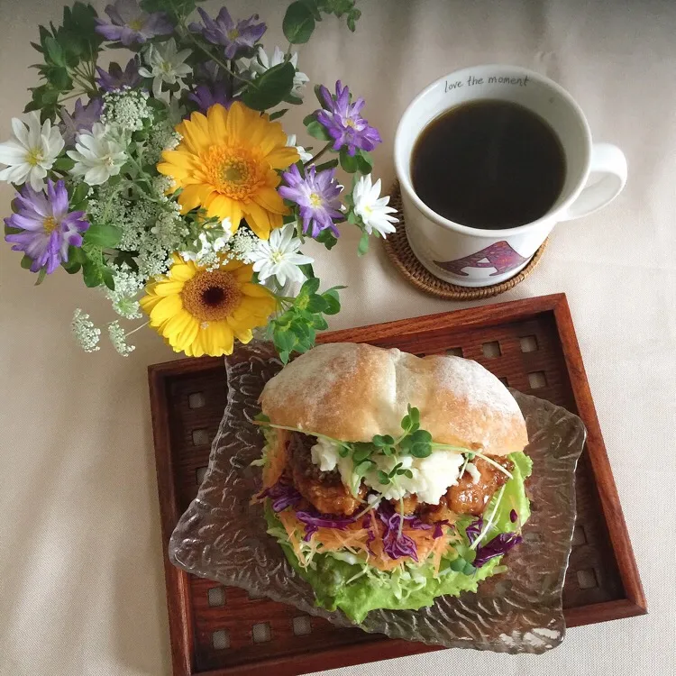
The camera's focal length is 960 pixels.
the top bun @ (x=387, y=393) camera range: 47 centimetres
distance from camera to the round coaster @ (x=433, y=282): 53 centimetres
the white mug observed depth: 46 centimetres
closer to camera (the sandwich vs the spot at (x=139, y=348)): The sandwich
the textured glass plate @ (x=451, y=621) camera distance: 50 centimetres
lens-to-spot at (x=161, y=232) distance: 41 centimetres
